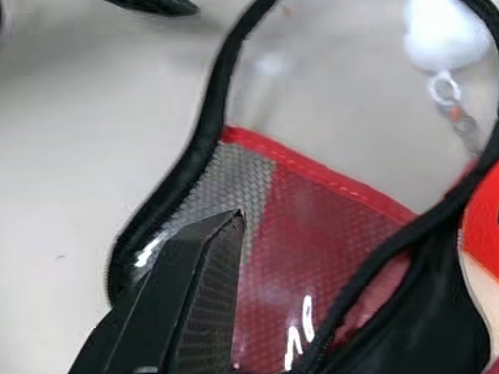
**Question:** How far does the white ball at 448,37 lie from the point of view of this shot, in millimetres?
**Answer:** ~322 millimetres

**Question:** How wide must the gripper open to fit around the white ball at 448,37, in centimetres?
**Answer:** ~5.7 centimetres

